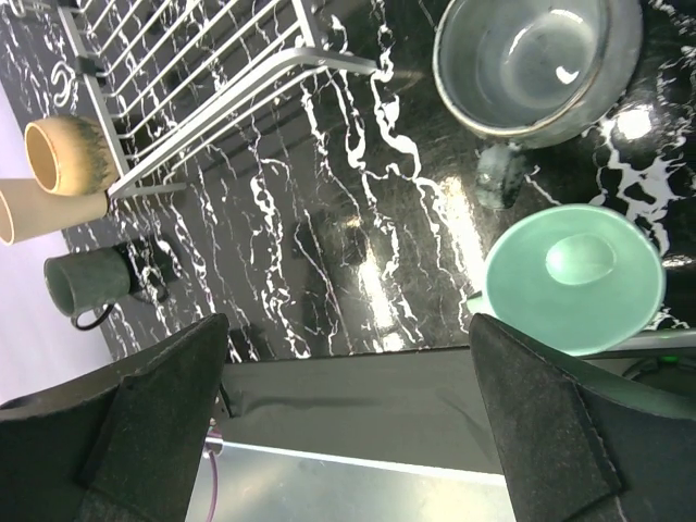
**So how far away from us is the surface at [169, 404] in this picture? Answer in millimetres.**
101

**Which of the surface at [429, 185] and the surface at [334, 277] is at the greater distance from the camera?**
surface at [334, 277]

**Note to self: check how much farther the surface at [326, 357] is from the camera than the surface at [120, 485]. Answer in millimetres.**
377

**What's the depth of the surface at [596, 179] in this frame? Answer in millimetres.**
268

